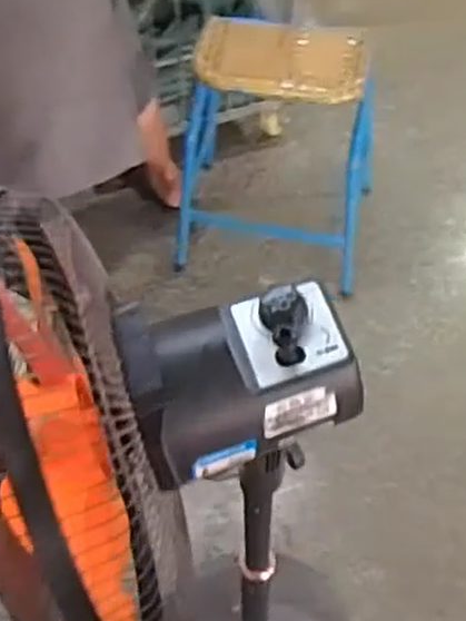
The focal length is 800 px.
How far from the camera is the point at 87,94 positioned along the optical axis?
121.7cm

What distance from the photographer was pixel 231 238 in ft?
6.375

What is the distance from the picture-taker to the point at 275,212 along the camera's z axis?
1.952 m

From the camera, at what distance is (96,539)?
1.779 ft

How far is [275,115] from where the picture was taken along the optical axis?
2042 millimetres

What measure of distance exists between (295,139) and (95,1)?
3.118ft

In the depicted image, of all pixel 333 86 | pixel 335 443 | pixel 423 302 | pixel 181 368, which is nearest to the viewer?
pixel 181 368

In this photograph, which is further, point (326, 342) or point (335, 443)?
point (335, 443)

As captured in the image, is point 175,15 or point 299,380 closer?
point 299,380

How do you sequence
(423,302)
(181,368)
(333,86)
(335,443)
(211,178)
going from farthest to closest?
(211,178) > (423,302) > (335,443) > (333,86) > (181,368)

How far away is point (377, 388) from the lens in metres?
1.644

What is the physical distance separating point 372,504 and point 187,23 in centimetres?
106.9

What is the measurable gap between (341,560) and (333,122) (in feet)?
3.558

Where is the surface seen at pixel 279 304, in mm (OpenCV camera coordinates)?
(31, -4, 531)

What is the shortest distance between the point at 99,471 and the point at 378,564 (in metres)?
1.058

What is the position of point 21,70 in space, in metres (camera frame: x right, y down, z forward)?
(-0.297, -0.338, 1.162)

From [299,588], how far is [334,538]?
0.114 m

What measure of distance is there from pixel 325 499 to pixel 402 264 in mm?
597

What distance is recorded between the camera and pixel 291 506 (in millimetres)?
1512

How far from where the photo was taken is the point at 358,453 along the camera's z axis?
61.51 inches

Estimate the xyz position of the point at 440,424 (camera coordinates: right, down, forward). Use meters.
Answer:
(0.420, 0.230, 1.596)

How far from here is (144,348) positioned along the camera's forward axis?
514 mm
